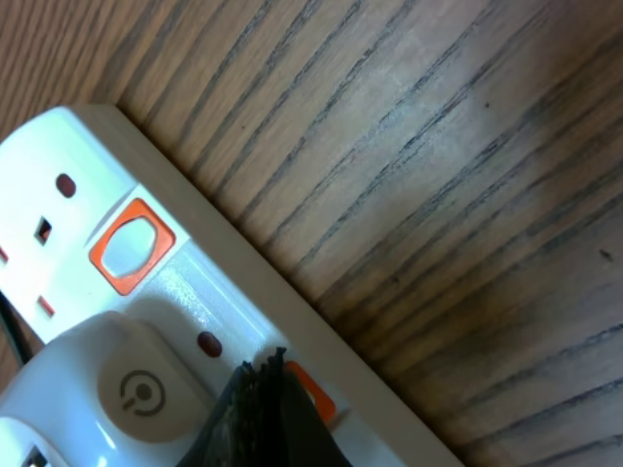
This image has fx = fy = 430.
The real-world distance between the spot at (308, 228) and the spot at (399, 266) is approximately 0.024 m.
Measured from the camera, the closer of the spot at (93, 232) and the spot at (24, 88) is the spot at (93, 232).
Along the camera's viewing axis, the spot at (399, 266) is 0.105 m out.
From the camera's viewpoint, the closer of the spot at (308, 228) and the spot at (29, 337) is the spot at (308, 228).
